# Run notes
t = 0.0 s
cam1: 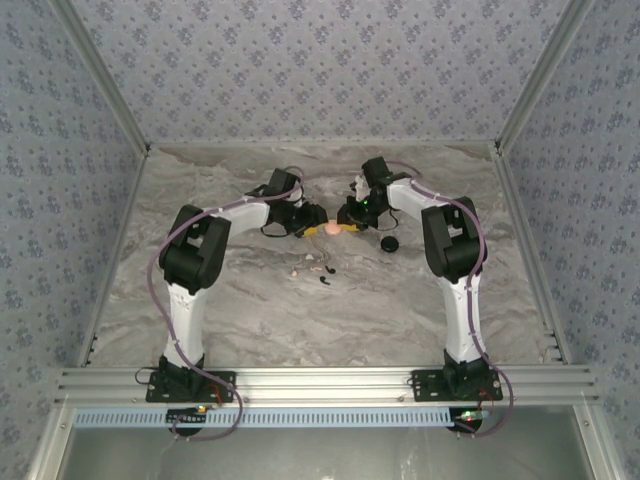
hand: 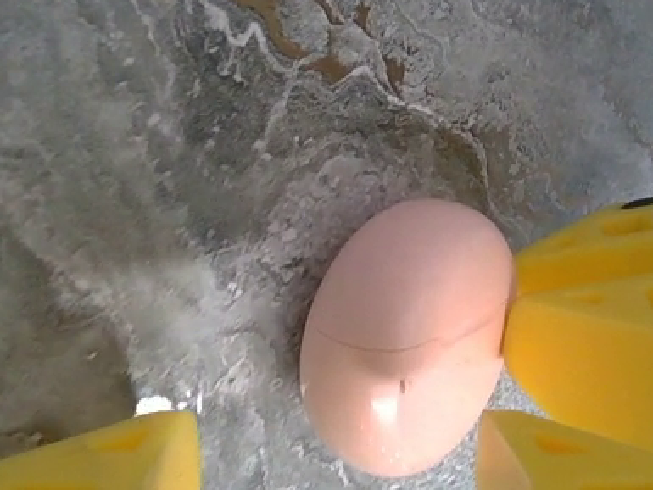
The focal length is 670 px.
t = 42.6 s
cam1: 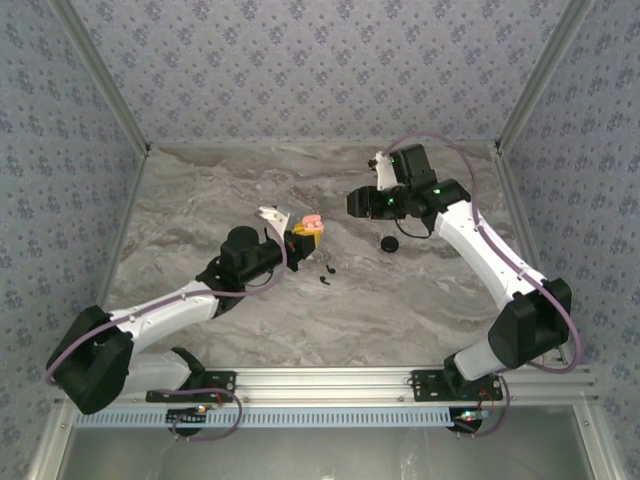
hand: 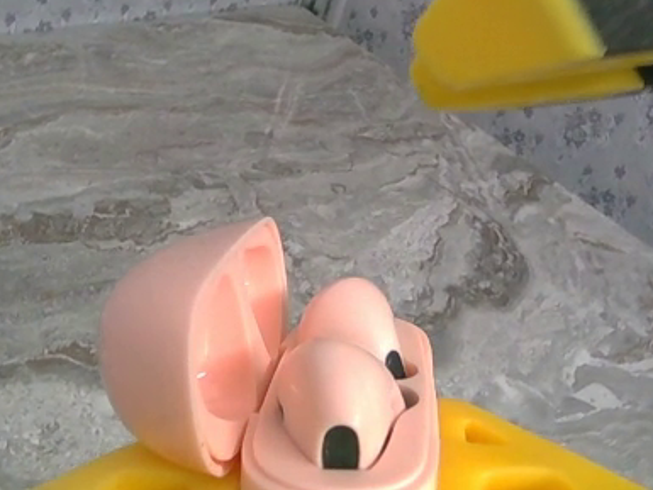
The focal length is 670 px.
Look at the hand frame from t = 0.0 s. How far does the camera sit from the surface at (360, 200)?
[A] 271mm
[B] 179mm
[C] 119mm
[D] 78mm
C

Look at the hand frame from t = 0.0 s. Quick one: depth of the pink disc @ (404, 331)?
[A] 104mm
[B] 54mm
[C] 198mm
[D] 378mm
A

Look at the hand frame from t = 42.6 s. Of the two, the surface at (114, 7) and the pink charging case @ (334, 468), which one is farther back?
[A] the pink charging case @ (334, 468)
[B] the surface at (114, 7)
B

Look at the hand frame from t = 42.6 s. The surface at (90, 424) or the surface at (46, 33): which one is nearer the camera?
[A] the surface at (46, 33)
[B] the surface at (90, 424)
B

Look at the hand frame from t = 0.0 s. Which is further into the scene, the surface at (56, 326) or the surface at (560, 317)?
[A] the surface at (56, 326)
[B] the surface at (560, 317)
B

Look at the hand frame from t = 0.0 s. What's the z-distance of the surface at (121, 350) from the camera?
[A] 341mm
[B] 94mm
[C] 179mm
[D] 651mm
B

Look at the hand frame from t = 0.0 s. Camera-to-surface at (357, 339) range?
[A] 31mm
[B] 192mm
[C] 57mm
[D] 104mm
D

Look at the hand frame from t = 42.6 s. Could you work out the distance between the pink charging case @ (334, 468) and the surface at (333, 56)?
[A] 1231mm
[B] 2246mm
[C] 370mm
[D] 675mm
D

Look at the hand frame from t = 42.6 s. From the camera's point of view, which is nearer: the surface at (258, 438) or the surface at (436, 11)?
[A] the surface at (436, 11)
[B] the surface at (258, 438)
B

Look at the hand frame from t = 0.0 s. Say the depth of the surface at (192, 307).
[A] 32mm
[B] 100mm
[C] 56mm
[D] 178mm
B

